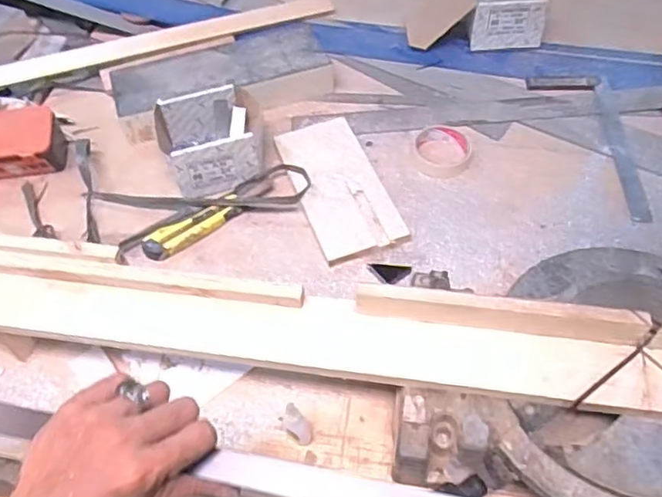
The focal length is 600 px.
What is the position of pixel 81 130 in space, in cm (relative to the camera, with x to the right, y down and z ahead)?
(-39.3, -18.7, 94.1)

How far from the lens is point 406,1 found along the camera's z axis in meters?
1.119

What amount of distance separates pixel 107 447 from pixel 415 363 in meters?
0.348

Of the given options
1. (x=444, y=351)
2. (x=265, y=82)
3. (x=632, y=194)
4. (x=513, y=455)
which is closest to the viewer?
(x=513, y=455)

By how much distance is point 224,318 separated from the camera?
27.14 inches

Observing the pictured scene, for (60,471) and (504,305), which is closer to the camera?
(60,471)

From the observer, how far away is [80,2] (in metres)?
1.126

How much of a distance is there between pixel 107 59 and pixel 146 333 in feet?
1.793

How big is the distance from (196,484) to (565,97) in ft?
2.657

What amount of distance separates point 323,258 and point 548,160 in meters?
0.369

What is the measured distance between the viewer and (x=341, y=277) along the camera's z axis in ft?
2.548

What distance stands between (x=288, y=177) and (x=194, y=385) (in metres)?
0.326

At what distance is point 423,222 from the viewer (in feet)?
2.689

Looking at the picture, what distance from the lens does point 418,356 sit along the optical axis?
631 millimetres

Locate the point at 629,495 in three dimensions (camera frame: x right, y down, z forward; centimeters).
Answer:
(26.7, 22.0, 53.3)

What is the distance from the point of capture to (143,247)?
805 mm

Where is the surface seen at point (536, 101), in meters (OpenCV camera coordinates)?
(0.325, -0.233, 0.943)

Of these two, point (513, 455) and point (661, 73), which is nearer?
point (513, 455)

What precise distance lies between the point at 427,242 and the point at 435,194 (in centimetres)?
8.7

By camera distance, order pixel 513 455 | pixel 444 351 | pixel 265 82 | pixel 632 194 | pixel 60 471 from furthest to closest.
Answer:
pixel 265 82 → pixel 632 194 → pixel 444 351 → pixel 513 455 → pixel 60 471

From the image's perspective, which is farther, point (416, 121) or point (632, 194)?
point (416, 121)

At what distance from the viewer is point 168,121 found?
0.873 metres

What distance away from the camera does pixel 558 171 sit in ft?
2.824
